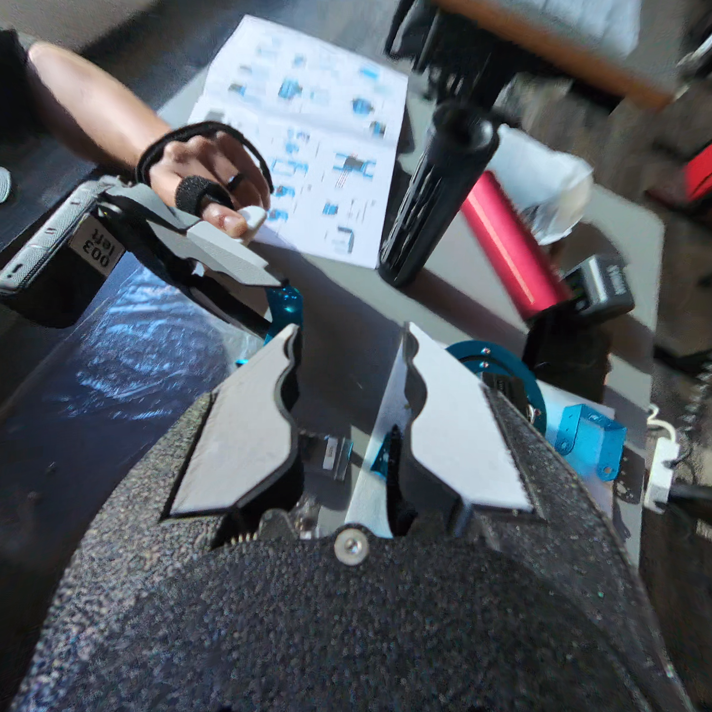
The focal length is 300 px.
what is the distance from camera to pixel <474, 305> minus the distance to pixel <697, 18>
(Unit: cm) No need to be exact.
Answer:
about -208 centimeters
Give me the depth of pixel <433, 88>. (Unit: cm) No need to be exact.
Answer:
about 150 centimeters
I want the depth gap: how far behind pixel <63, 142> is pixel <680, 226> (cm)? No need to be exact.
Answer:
about 136 centimeters
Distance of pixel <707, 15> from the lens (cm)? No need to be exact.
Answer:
about 245 centimeters
